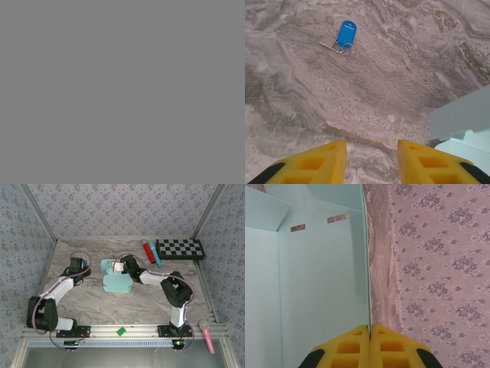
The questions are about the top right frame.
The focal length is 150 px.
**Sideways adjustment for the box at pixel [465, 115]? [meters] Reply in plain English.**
Just about 0.101 m to the right.

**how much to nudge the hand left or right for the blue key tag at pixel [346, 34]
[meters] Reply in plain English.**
It's 0.036 m to the left.

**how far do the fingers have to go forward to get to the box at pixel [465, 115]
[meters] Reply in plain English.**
0.066 m from the fingertips.

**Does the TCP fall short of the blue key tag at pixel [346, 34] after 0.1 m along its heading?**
yep

